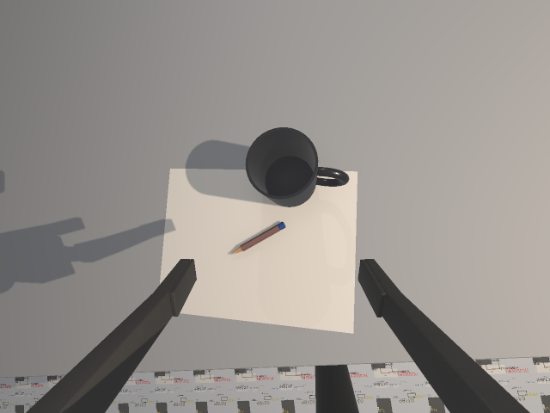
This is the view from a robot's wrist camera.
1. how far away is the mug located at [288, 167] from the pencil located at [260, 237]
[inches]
Roughly 4.2 inches.
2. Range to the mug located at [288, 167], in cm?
Roughly 34.1 centimetres.
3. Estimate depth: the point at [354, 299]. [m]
Roughly 0.317 metres.
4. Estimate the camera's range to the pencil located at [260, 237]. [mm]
Roughly 333 millimetres.
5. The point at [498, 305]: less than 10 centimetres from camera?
Nope.
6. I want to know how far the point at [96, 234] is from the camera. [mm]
Roughly 383 millimetres.
